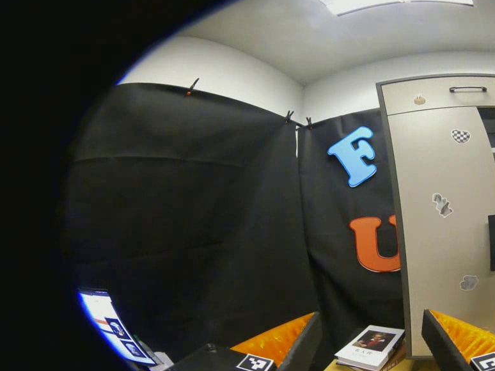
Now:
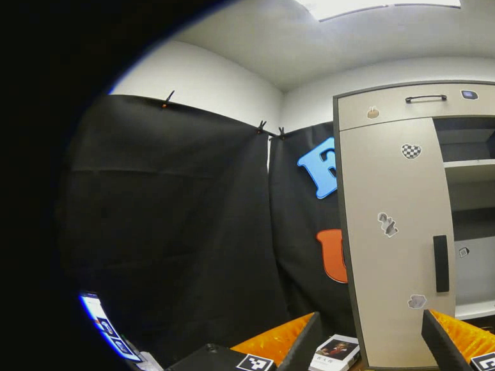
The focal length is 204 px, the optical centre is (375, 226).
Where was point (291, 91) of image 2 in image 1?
[312, 83]
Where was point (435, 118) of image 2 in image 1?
[479, 107]
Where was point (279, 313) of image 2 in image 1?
[309, 305]
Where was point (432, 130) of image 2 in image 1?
[477, 117]
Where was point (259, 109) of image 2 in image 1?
[281, 101]
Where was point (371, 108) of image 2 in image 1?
[417, 95]
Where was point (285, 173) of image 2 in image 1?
[315, 162]
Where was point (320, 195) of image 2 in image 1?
[352, 183]
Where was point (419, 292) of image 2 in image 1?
[472, 272]
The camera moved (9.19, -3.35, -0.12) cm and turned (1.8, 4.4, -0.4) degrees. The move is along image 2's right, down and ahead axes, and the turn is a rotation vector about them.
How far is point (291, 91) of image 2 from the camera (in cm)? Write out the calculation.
Match in image 1: (312, 83)
Lens distortion: too large to triangulate
Estimated depth: about 139.5 cm
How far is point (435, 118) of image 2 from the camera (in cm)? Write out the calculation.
Match in image 1: (479, 107)
Lens distortion: too large to triangulate
Estimated depth: about 44.0 cm
